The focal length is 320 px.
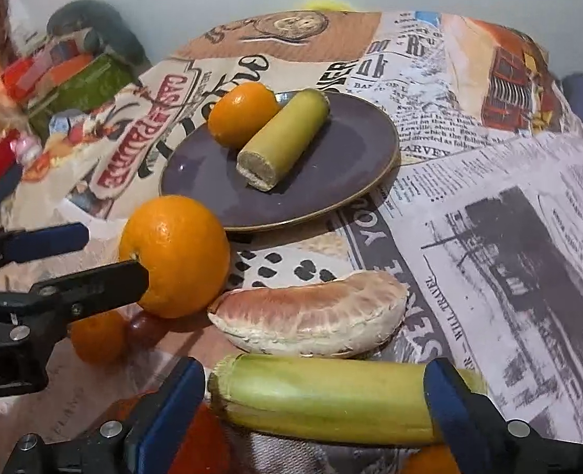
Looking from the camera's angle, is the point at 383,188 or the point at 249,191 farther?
the point at 249,191

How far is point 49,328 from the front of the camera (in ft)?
0.26

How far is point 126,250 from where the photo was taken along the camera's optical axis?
158 millimetres

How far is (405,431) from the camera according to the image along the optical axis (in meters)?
0.10

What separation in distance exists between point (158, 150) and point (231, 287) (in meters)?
0.21

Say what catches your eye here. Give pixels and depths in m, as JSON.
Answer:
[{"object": "dark purple plate", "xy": [352, 153], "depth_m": 0.241}, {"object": "big orange", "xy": [176, 255], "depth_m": 0.151}, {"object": "newspaper-print cloth", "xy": [531, 246], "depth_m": 0.170}, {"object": "long yellow-green stalk", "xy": [322, 396], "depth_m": 0.108}, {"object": "peeled pomelo segment", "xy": [312, 312], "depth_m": 0.147}]

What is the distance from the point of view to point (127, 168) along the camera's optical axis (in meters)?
0.32

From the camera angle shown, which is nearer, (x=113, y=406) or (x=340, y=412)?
(x=340, y=412)

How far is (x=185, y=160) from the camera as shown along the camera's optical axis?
10.91 inches

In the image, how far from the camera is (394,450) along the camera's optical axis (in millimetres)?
118

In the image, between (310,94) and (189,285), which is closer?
(189,285)

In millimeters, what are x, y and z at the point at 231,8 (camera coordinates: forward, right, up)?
(1126, -272, 992)

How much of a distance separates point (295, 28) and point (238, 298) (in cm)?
52.2

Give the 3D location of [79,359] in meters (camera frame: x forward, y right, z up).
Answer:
(0.167, -0.140, -0.073)

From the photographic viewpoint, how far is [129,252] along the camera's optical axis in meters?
0.16

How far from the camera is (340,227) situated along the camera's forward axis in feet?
0.67

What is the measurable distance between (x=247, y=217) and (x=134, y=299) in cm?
10.1

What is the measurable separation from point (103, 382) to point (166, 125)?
325 millimetres
